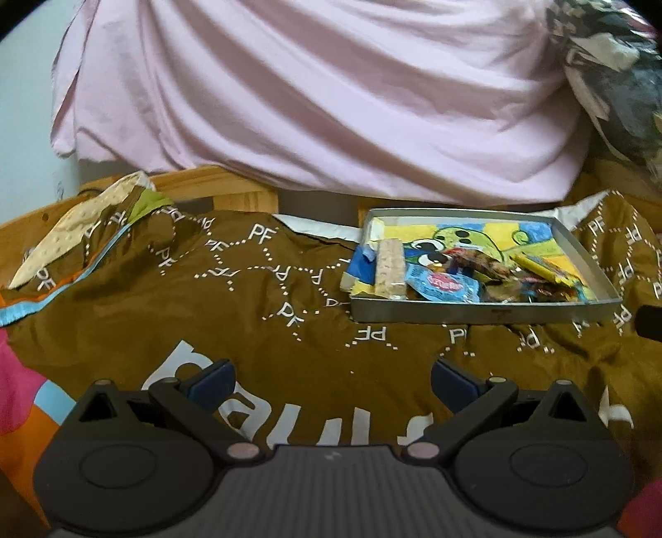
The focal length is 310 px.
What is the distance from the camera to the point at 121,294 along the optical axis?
0.898 ft

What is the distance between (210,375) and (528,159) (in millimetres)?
633

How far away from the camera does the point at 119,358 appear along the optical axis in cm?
19.5

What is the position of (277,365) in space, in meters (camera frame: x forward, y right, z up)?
(0.272, -0.052, -0.072)

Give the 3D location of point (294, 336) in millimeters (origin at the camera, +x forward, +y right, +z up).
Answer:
(327, -42, -53)

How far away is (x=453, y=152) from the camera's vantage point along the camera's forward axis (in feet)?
1.57

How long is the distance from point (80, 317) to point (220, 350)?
0.15 metres

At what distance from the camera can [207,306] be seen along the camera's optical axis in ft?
0.94

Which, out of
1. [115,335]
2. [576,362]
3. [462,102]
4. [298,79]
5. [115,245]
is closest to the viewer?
[115,335]

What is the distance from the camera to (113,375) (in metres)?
0.18

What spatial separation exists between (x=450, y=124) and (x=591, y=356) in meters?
0.46

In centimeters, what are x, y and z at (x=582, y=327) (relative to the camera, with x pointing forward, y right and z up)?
(27.6, 29.8, -4.8)

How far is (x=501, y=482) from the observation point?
1.62 inches

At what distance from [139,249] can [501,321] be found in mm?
429

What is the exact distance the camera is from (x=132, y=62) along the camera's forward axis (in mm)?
376

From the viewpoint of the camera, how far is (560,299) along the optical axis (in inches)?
11.20

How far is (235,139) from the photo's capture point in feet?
1.52

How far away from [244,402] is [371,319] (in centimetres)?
17.4

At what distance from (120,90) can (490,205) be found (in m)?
0.75

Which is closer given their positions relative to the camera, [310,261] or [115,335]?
[115,335]

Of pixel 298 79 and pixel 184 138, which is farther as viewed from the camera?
pixel 184 138

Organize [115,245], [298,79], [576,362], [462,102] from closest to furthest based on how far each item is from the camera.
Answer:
[576,362] < [115,245] < [298,79] < [462,102]

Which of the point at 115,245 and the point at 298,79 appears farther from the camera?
the point at 298,79
